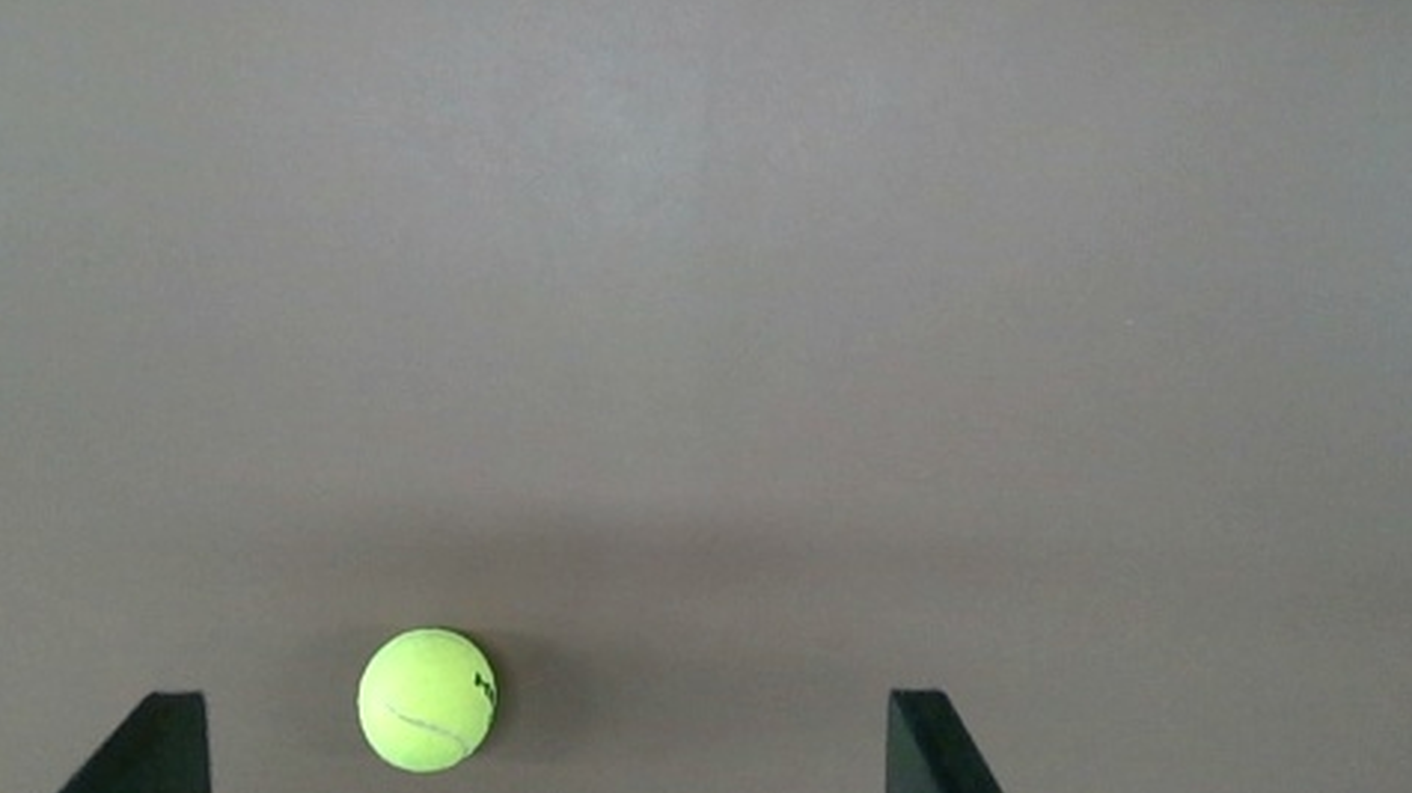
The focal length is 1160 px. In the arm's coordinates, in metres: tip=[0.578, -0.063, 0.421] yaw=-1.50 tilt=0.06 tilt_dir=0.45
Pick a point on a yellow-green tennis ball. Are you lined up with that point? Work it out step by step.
Yellow-green tennis ball: at (426, 690)
Where the gripper would land: (626, 379)
Offset right in the picture ≈ -0.092 m
Offset up in the picture ≈ -0.135 m
Picture right, in the arm's axes = (cos(yaw), sin(yaw)) = (cos(-1.50), sin(-1.50)) = (0.071, -0.997)
Picture up, in the arm's axes = (-sin(yaw), cos(yaw)) = (0.997, 0.071)
Move = offset right × picture right + offset up × picture up = -0.092 × (0.071, -0.997) + (-0.135) × (0.997, 0.071) = (-0.141, 0.082) m
Goal = tip + move = (0.578, -0.063) + (-0.141, 0.082) = (0.437, 0.019) m
Length of the move = √((-0.141)² + 0.082²) = 0.163 m
Lined up (within 0.02 m)? 0.163 ≥ 0.02, so no
